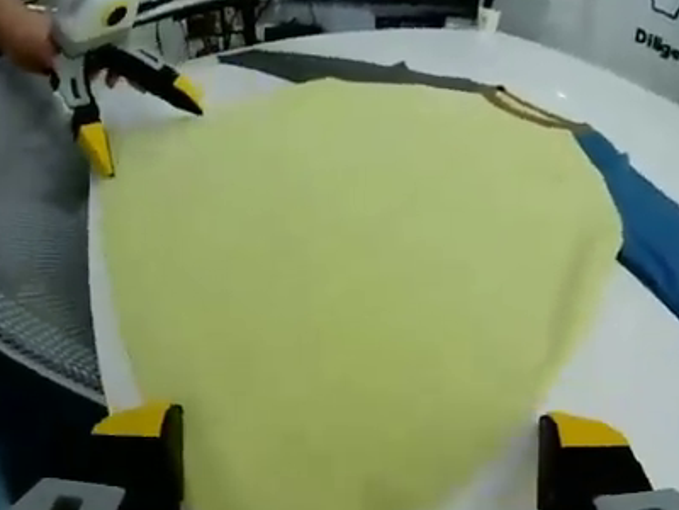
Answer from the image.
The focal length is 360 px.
Distance from camera to the surface at 496,45 minus distance to the surface at 581,118: what is it, in centimetres? -> 37.2
From the camera's point of view, is the surface at 343,429 or the surface at 622,206 farther away? -> surface at 622,206
How far away from the viewer does the surface at 206,130 sit, in centimetres? -> 30.7
Which lies at a shorter distance from the camera: the surface at 89,99 or the surface at 369,325? -> surface at 369,325
Tell me the distance between the surface at 89,99 and the surface at 343,429. Answer in centimetres. -> 31.1
